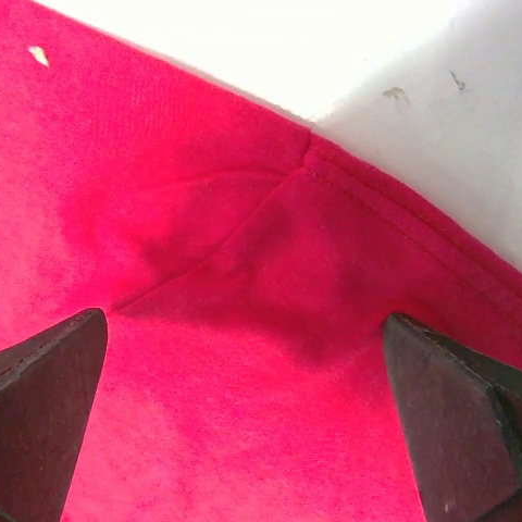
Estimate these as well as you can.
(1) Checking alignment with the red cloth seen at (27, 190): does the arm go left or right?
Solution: Left.
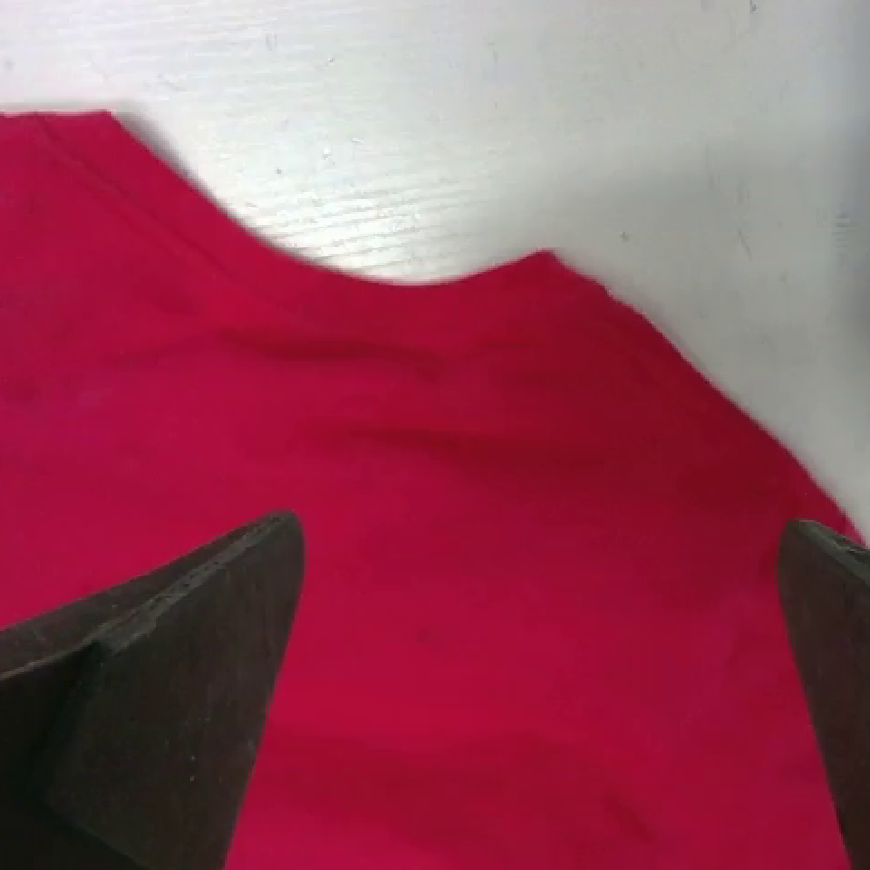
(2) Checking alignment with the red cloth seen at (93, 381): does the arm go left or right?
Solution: Left.
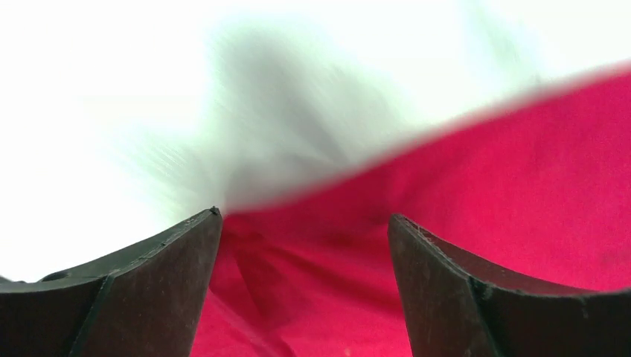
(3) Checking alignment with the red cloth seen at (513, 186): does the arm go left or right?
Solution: Right.
